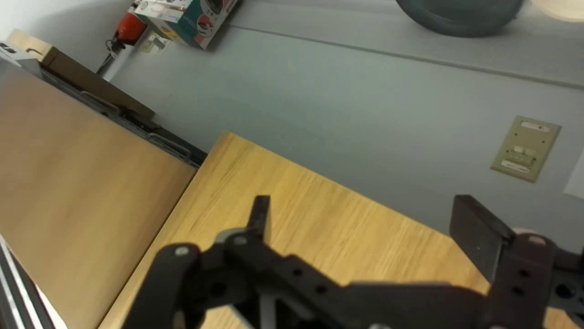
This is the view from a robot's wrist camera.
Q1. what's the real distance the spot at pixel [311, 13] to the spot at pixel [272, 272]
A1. 1030 millimetres

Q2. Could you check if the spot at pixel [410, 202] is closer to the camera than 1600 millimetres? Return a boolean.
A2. true

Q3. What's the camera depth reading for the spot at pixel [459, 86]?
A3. 707 millimetres

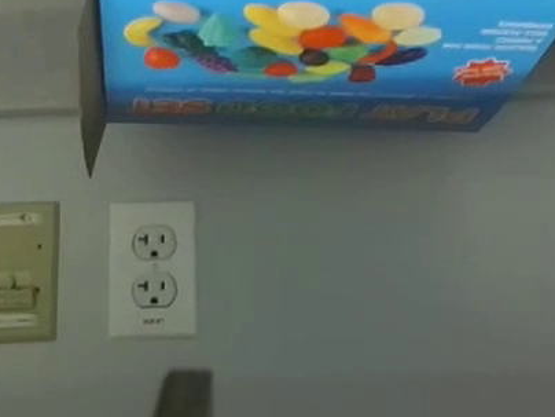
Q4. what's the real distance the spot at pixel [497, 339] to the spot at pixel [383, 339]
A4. 88 millimetres

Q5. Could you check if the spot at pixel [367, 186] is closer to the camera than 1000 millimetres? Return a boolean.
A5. true

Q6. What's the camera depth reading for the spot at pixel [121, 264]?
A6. 793 millimetres

